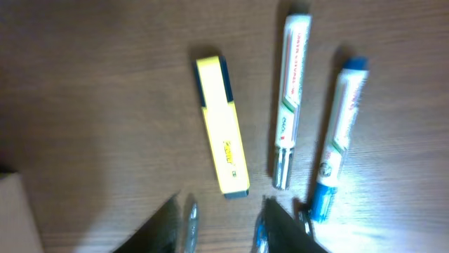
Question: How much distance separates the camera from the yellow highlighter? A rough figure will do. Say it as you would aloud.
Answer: sixteen centimetres

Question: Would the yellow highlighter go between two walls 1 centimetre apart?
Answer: nope

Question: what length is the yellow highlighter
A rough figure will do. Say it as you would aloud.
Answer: eleven centimetres

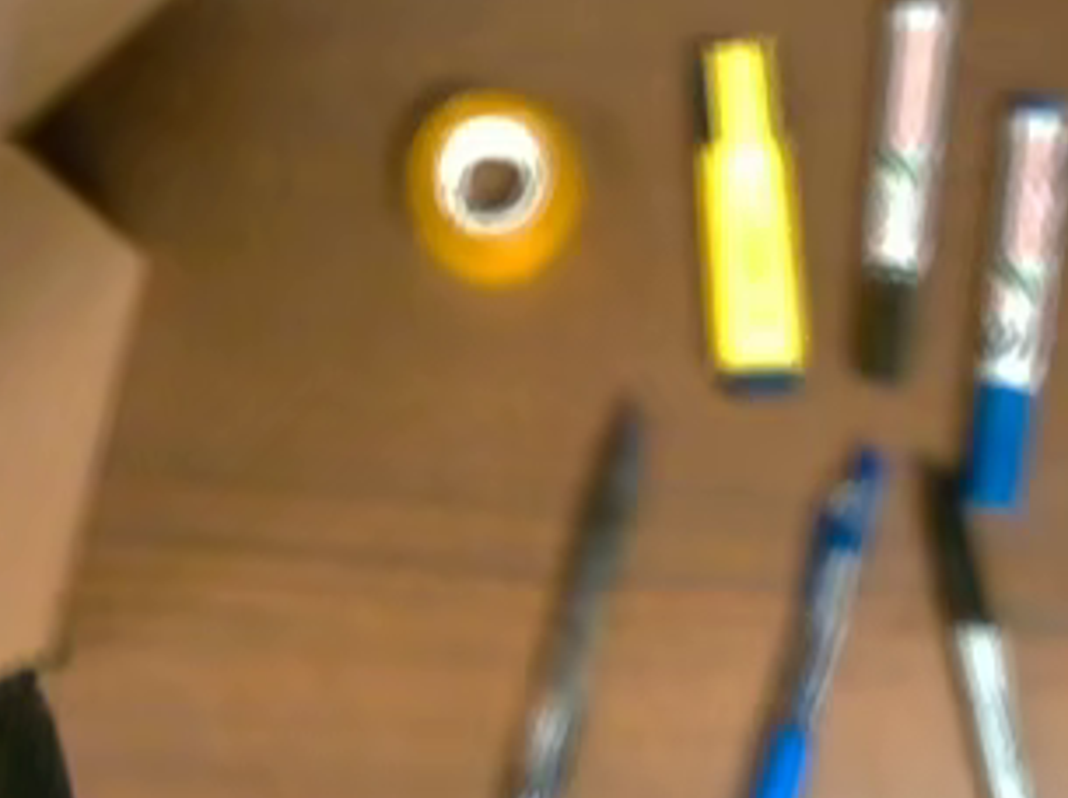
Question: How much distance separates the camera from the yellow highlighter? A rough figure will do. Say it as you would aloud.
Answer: thirty-seven centimetres

